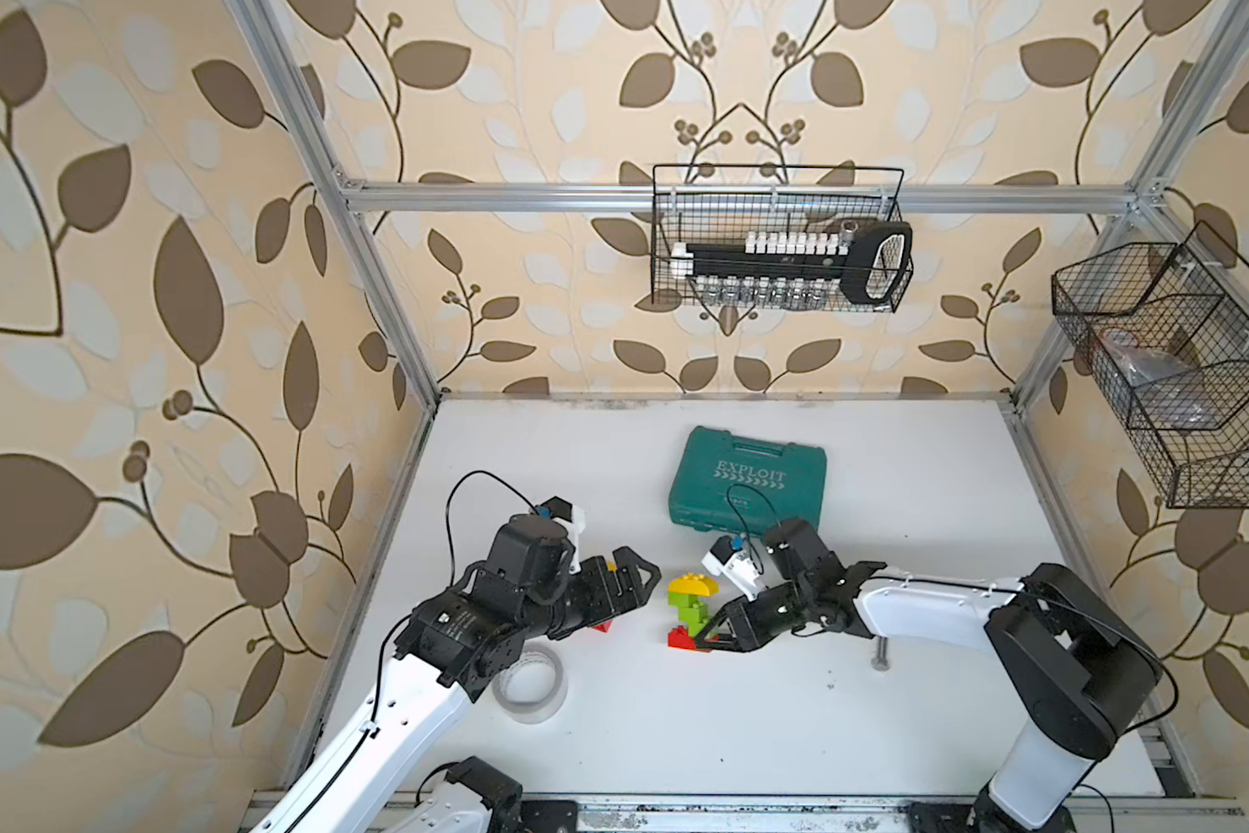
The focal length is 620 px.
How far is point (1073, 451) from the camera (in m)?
1.156
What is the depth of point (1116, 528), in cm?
100.7
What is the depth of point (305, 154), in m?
0.869
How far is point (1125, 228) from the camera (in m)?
0.943
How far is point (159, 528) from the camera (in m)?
0.645
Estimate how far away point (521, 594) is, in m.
0.547
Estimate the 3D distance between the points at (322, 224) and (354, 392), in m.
0.253
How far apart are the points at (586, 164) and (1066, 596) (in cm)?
81.8
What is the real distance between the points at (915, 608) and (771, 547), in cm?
19.8
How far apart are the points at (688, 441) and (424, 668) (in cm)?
67.6
